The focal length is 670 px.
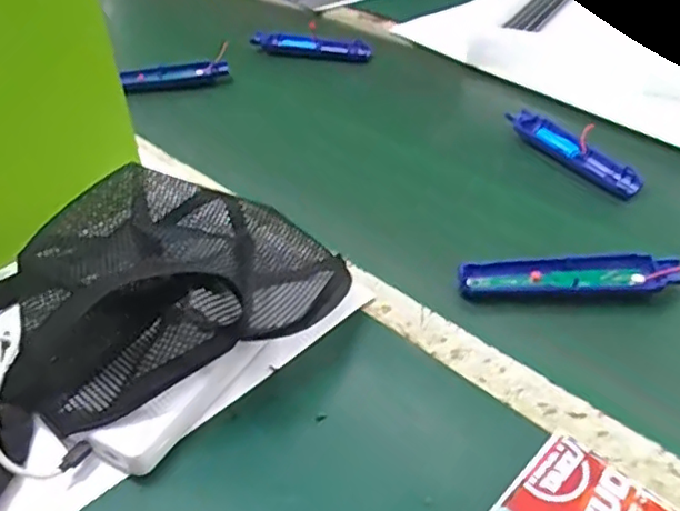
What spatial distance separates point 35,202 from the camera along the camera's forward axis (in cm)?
58.4

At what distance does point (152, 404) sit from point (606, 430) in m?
0.284

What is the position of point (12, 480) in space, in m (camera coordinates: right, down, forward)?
(-0.193, 0.133, 0.397)

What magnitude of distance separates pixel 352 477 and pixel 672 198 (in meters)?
0.432

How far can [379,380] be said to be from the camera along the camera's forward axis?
46.8 cm

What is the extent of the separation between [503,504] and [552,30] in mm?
726

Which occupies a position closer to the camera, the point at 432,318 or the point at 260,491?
the point at 260,491

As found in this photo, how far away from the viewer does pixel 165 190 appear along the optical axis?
0.558m

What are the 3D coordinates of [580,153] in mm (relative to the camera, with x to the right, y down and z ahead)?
(246, -104, 689)

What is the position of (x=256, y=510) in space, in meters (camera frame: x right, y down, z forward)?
(-0.049, 0.149, 0.394)

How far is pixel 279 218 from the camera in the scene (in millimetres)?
555

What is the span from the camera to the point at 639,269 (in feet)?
1.748

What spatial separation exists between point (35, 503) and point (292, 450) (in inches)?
6.06

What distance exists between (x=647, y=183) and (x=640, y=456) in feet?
1.058

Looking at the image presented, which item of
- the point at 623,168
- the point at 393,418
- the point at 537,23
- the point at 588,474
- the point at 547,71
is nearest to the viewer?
the point at 588,474

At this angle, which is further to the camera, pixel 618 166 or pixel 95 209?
pixel 618 166

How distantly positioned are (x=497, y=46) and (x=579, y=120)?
0.182 metres

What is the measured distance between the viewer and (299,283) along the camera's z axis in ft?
1.736

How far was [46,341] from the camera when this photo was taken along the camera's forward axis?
1.408ft

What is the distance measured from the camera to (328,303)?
47.2 centimetres

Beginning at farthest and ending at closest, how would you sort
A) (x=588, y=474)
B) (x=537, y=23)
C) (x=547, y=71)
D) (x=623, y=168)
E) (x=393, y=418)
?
(x=537, y=23) → (x=547, y=71) → (x=623, y=168) → (x=393, y=418) → (x=588, y=474)

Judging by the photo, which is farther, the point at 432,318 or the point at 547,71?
the point at 547,71

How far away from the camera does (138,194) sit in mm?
545
